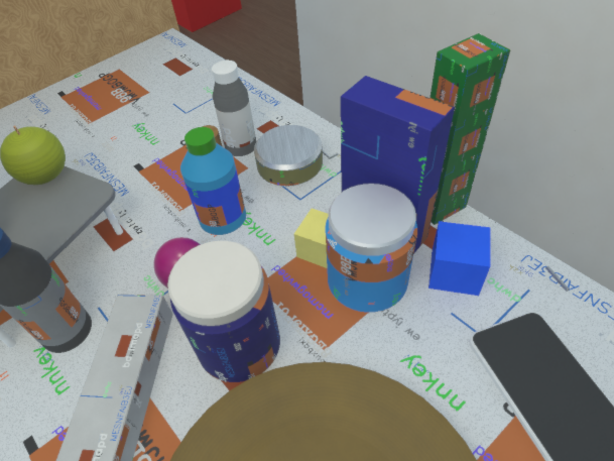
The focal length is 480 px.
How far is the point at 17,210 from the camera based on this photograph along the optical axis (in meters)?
0.519

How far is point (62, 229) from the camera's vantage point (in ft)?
1.625

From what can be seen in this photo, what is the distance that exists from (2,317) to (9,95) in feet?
1.416

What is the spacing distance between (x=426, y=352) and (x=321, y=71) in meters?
0.863

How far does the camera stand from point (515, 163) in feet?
2.888

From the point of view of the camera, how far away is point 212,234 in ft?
1.837

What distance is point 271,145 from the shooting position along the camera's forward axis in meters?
0.603

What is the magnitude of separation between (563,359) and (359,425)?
7.42 inches

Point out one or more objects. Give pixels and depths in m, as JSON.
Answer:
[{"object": "bottle", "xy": [212, 183], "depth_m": 0.498}, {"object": "box", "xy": [394, 143], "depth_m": 0.425}]

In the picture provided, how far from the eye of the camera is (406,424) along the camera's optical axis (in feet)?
1.294

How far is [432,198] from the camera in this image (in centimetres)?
47.9

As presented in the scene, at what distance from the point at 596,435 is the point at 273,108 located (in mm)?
548

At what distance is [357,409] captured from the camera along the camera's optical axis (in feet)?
1.334

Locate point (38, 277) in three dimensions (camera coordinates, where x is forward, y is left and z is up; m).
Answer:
(0.404, 0.230, -0.041)

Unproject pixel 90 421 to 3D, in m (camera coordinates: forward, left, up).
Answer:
(0.385, 0.179, -0.157)
